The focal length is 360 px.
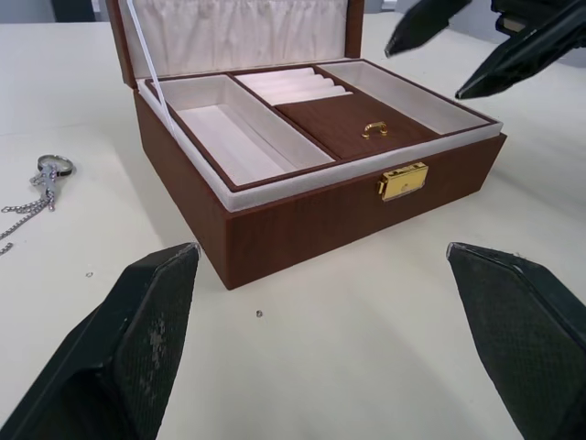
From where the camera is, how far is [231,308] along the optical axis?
0.19 m

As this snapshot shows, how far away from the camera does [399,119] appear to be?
0.818 ft

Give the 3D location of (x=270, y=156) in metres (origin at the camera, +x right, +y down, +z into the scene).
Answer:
(-0.017, -0.046, 0.257)

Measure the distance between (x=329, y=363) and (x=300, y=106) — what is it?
0.565ft

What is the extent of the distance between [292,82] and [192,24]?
0.09m

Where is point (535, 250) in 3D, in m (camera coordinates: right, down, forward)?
(0.163, 0.020, 0.242)

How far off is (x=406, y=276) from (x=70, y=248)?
19.9cm

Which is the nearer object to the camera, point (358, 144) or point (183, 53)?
point (358, 144)

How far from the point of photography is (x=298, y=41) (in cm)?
34.9

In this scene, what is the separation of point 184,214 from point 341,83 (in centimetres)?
17.1

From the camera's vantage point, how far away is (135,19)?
229 millimetres

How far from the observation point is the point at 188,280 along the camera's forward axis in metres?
0.09

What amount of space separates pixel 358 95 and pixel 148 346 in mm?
258

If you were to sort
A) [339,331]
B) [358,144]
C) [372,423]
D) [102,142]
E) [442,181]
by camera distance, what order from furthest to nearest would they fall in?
[102,142]
[442,181]
[358,144]
[339,331]
[372,423]

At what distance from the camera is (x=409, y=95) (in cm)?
32.5

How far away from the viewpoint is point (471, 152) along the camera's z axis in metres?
0.25

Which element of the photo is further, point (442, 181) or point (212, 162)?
point (442, 181)

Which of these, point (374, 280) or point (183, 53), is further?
point (183, 53)

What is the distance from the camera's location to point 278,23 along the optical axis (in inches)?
13.04

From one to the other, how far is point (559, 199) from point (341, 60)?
0.24m

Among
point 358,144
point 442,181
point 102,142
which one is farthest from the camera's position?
point 102,142

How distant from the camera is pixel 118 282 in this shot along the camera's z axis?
7.0 cm

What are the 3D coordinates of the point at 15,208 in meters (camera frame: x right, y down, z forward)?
(-0.182, -0.008, 0.233)
